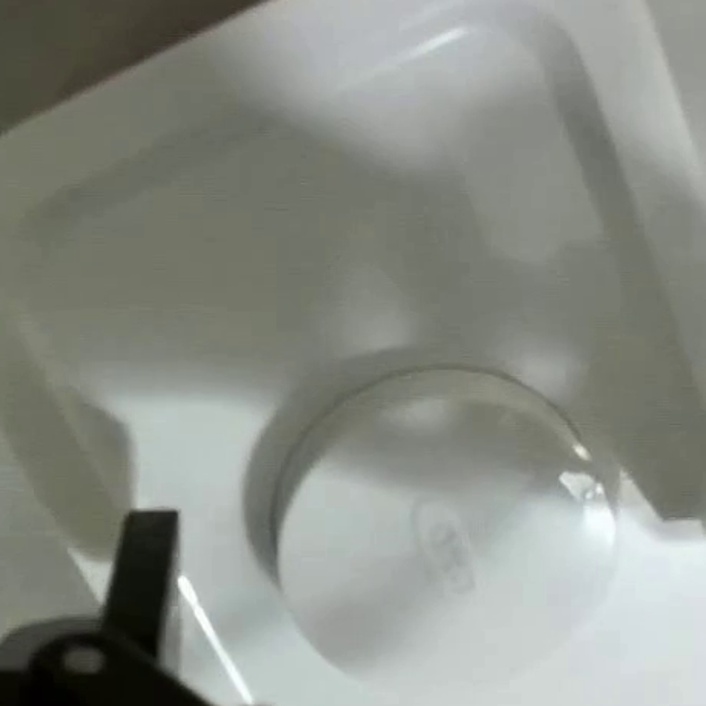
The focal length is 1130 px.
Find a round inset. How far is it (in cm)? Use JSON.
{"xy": [450, 493], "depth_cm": 17.2}
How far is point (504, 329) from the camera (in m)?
0.166
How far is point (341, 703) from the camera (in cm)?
19.0
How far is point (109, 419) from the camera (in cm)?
17.2
